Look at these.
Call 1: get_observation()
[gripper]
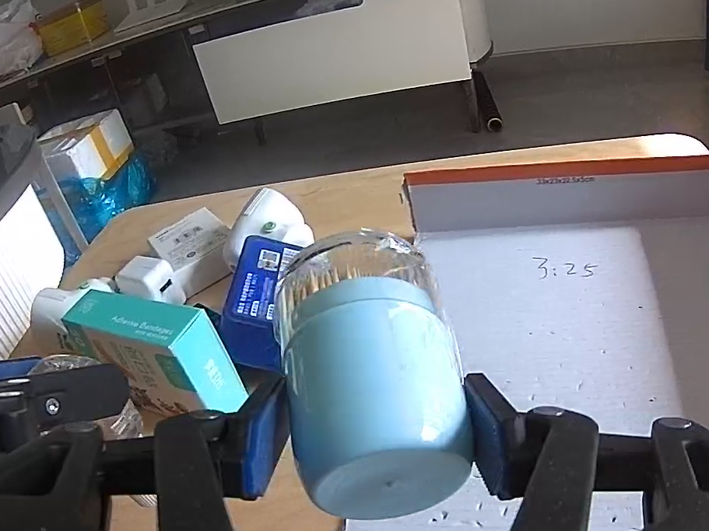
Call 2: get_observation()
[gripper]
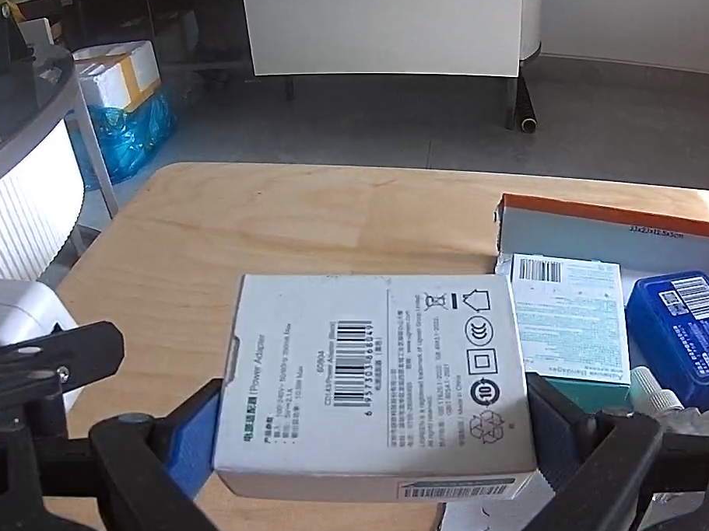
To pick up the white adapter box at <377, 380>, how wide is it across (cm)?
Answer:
roughly 6.4 centimeters
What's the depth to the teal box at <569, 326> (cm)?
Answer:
The teal box at <569, 326> sits about 30.4 centimeters away.
